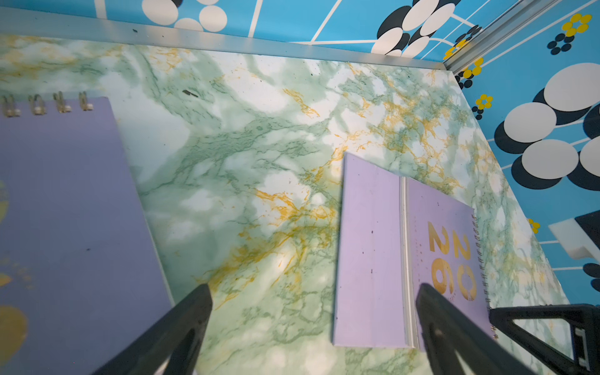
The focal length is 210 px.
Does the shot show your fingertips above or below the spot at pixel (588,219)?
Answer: below
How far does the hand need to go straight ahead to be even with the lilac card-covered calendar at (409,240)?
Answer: 4.4 inches
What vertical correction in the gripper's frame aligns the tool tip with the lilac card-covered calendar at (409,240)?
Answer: 2.9 inches down
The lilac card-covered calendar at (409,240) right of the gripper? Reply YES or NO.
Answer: YES
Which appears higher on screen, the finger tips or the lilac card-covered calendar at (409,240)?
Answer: the lilac card-covered calendar at (409,240)
